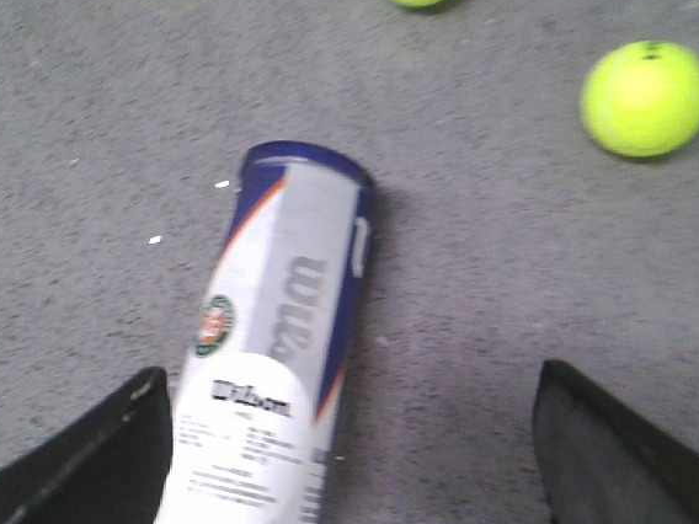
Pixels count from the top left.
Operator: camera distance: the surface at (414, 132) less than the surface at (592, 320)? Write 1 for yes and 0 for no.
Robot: 0
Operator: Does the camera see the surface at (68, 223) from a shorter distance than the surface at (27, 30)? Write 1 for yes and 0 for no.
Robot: 1
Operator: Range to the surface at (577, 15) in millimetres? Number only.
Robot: 437
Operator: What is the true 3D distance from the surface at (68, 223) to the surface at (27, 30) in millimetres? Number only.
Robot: 174
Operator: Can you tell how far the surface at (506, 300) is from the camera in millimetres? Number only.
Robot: 352
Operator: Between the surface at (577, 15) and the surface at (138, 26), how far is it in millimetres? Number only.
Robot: 322
